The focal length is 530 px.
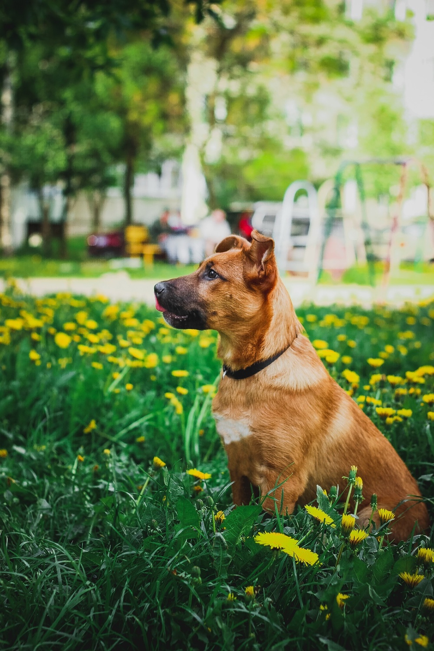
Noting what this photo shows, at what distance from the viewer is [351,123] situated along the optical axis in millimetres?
26391

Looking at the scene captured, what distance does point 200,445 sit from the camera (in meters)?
3.03

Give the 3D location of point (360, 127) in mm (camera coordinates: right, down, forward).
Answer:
(6547, -9024, 24234)

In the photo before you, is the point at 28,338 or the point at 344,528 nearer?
the point at 344,528

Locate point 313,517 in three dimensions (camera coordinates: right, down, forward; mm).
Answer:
(318, 637, 1756)

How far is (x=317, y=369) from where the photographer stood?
7.15 feet

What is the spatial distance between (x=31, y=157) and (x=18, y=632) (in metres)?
15.4

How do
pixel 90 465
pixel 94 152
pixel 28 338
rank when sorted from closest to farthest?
pixel 90 465
pixel 28 338
pixel 94 152

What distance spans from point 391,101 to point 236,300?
23.5 m

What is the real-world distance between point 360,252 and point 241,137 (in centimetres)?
1424

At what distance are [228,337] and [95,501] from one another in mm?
983

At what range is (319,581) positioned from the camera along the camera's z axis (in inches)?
64.0

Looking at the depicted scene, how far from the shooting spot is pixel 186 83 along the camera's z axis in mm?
19594

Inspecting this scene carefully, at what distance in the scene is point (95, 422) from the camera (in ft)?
10.2

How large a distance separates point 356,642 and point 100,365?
2.31 meters

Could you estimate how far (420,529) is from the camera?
210cm

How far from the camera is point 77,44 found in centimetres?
560

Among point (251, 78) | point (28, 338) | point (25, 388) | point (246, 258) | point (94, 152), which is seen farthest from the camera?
point (251, 78)

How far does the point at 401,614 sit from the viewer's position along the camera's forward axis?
4.83 feet

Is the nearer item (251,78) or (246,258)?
(246,258)

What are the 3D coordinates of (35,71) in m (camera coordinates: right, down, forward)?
(-5.52, -7.70, 16.12)

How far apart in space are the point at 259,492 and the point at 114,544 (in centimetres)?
57

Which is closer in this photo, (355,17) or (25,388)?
(25,388)
